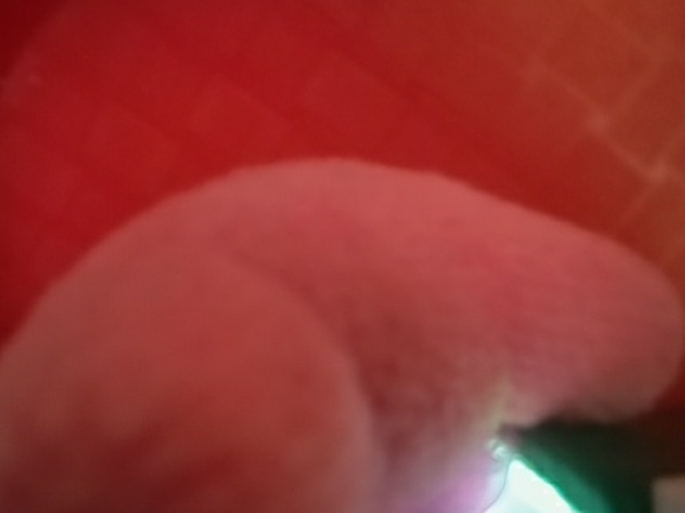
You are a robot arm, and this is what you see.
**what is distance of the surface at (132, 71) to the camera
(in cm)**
6

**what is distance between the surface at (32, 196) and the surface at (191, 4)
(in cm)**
3

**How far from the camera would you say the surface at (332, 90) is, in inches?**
2

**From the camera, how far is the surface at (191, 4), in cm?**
5

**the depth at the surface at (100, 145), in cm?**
6

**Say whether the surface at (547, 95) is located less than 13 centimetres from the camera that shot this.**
yes

